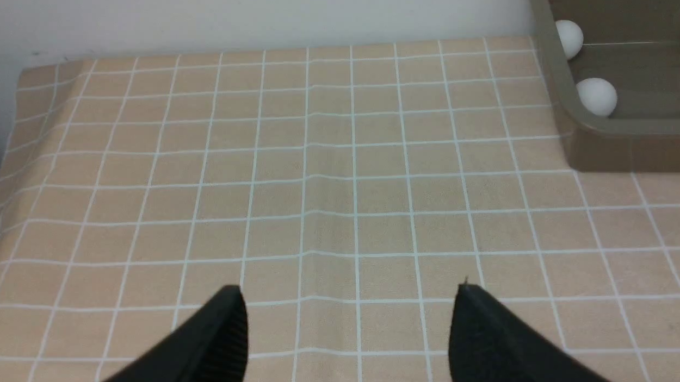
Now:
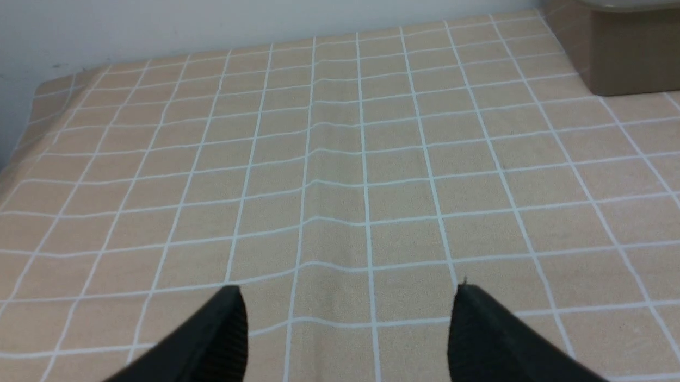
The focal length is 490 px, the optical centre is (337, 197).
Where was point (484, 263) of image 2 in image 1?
hidden
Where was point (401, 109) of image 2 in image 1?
[392, 163]
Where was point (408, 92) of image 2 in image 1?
[399, 140]
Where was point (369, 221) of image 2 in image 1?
[358, 300]
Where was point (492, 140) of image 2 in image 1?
[472, 214]
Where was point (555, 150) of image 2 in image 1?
[526, 234]
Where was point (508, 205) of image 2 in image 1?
hidden
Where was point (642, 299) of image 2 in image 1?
out of view
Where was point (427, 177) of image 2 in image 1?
[411, 253]
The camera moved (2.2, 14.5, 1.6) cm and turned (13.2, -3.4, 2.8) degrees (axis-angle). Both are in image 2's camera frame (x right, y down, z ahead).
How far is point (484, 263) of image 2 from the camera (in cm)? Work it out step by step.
Same point in image 1: hidden, so can't triangulate
Depth: about 29.2 cm
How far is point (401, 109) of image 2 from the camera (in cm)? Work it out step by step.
Same point in image 1: (392, 163)
Lens distortion: small
Corrected for the turn = (392, 163) rotated by (-13.2, 3.4, -2.8) degrees = (424, 273)
Disparity in y = 273 - 109 = 164 px
Pixels from centre = 273 - 197 = 76 px
Depth = (focal length * move down - pixels from centre * move ahead) / disparity = (490 * 14.5 - 76 * 1.6) / 164 = (7105 - 121.6) / 164 = 6983.4 / 164 = 42.6 cm
